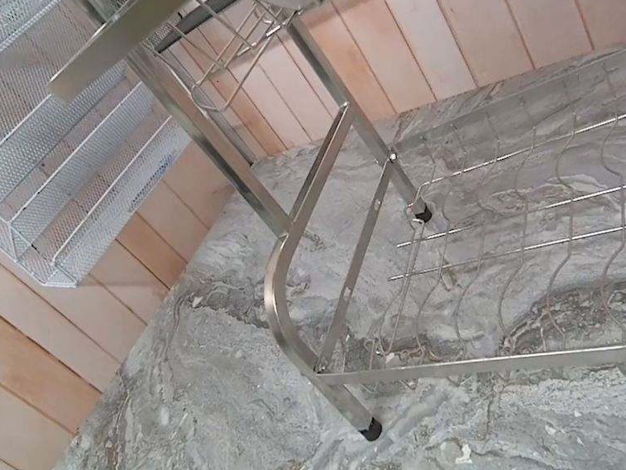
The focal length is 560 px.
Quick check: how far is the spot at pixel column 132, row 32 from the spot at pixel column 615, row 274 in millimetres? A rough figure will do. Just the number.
353

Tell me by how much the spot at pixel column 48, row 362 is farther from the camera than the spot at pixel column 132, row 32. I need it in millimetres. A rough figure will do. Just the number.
578

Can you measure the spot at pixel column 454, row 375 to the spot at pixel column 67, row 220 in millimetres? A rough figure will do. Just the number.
555

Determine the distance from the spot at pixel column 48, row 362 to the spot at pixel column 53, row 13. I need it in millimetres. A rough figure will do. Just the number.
463

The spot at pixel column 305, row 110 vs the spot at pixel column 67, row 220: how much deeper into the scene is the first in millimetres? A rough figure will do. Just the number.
160

